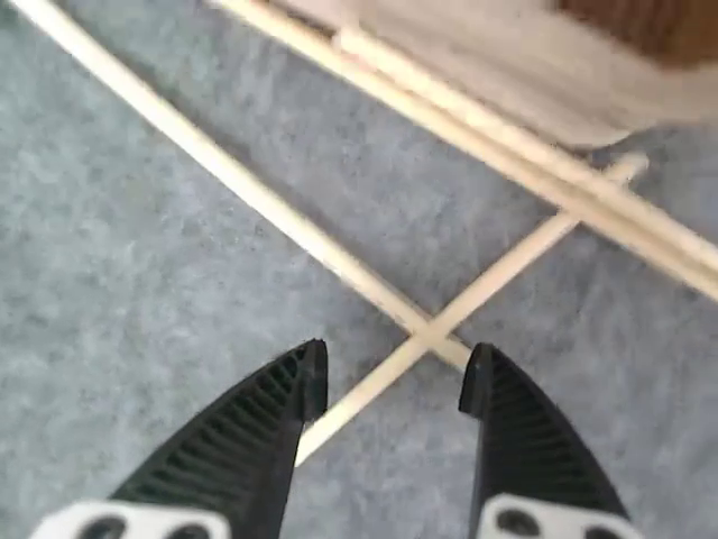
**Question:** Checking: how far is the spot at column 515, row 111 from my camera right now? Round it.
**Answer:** 5 inches

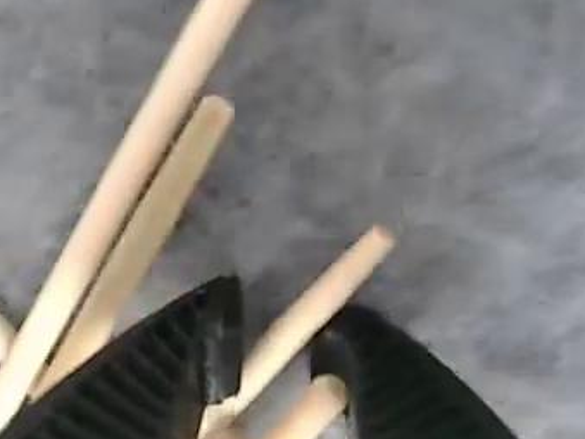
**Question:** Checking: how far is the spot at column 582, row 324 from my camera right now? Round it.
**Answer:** 4 inches

